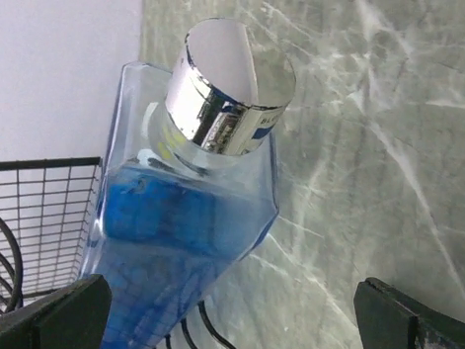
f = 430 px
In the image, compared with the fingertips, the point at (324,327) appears lower.
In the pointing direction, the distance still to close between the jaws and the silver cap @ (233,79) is 2.4 centimeters.
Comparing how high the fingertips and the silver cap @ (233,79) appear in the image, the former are lower.
